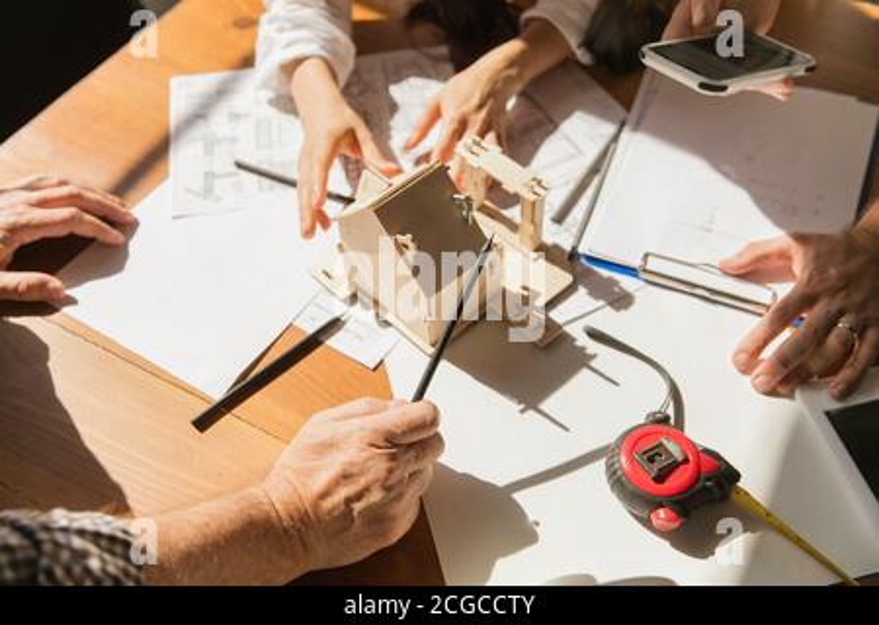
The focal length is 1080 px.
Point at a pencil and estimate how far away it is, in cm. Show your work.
Location: (452, 323)
Opposite edges: (415, 401), (493, 235)
Size in the image = sqrt((493 - 415)**2 + (401 - 235)**2) = 183 px
Real size ~ 11.6 cm
Distance = focal length * real size / size in the image = 1080 * 11.6 / 183 = 68.5 cm
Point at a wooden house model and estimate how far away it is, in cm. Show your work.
Location: (444, 245)
Opposite edges: (333, 250), (563, 252)
Size in the image = sqrt((563 - 333)**2 + (252 - 250)**2) = 230 px
Real size ~ 15.2 cm
Distance = focal length * real size / size in the image = 1080 * 15.2 / 230 = 71.4 cm
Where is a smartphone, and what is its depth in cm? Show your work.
Location: (721, 69)
Opposite edges: (641, 59), (815, 65)
Size in the image = sqrt((815 - 641)**2 + (65 - 59)**2) = 174 px
Real size ~ 12.3 cm
Distance = focal length * real size / size in the image = 1080 * 12.3 / 174 = 76.3 cm
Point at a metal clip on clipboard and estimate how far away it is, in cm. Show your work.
Location: (706, 284)
Opposite edges: (641, 264), (774, 301)
Size in the image = sqrt((774 - 641)**2 + (301 - 264)**2) = 138 px
Real size ~ 9.7 cm
Distance = focal length * real size / size in the image = 1080 * 9.7 / 138 = 75.9 cm
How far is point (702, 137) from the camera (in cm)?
86.6
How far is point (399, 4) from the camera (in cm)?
98.4
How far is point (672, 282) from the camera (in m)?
0.77
